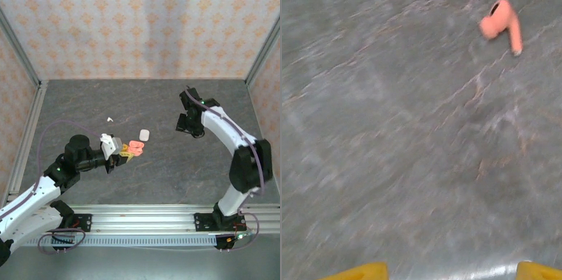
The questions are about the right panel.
The loose coral earbud at 503,23 is positioned to the gripper's right.
Along the gripper's pointing direction, the loose coral earbud at 503,23 lies ahead of the fingertips by 5 inches.
Aligning the fingers with the loose coral earbud at 503,23, as seen in the wrist camera, takes a vertical move of 3 inches up.
